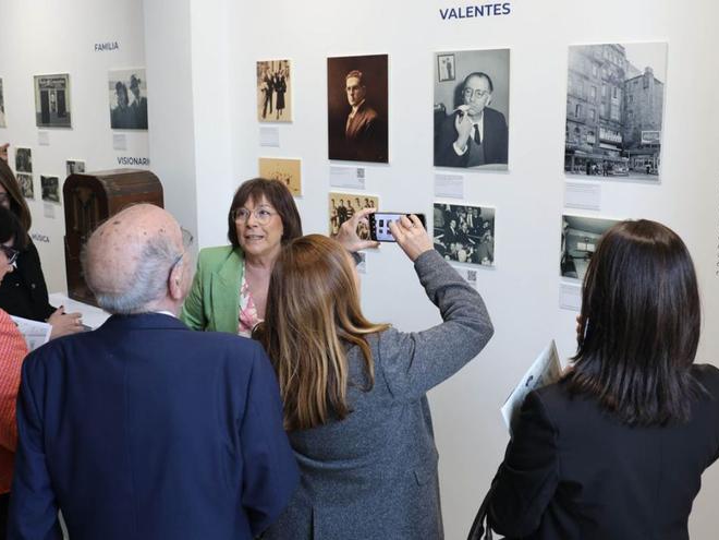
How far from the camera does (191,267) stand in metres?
2.13

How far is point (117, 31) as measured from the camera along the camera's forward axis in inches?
233

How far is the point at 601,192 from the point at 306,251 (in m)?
1.74

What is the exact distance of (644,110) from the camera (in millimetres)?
3278

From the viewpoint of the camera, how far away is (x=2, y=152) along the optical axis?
5.55 metres

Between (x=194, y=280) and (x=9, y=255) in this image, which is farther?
(x=194, y=280)

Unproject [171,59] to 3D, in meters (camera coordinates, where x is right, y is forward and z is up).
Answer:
(-1.09, 4.96, 1.22)

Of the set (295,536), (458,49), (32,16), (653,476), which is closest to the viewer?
(653,476)

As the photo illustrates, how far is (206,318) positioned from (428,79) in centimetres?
156

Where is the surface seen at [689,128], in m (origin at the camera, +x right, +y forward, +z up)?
(1.19, 3.17, 0.51)

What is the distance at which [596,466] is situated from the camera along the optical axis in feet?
6.19

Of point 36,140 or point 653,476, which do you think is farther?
point 36,140

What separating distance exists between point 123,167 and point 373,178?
7.90 feet

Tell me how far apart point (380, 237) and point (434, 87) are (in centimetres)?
135

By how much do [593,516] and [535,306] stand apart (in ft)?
6.17

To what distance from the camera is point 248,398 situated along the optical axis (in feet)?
6.42

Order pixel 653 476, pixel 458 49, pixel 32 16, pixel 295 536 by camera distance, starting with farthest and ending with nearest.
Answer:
pixel 32 16
pixel 458 49
pixel 295 536
pixel 653 476

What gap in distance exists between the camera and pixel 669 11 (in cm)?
318

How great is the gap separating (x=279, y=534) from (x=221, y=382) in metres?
0.64

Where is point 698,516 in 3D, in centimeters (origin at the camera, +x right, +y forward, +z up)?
(131, 341, -95)

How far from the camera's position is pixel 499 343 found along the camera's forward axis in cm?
392

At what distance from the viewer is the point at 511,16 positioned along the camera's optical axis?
3.66 metres
